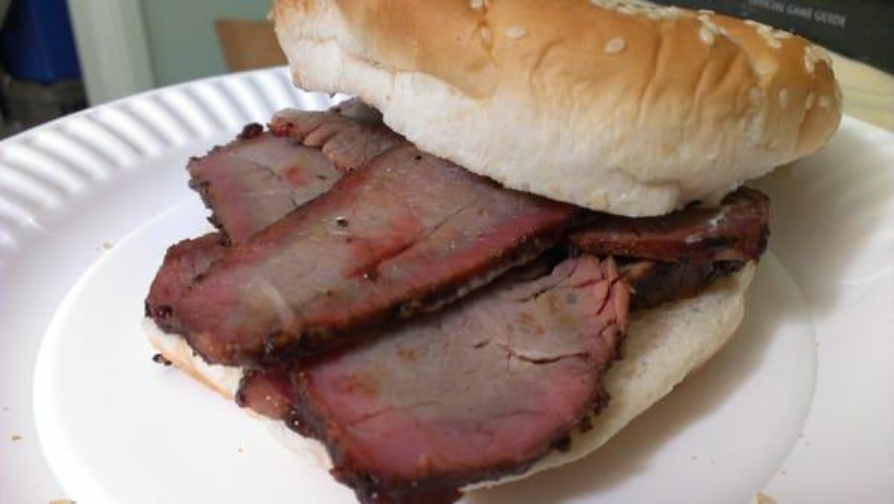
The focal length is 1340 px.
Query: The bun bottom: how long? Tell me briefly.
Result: Probably 0.103 meters.
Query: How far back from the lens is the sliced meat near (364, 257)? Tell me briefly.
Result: Approximately 0.227 meters.
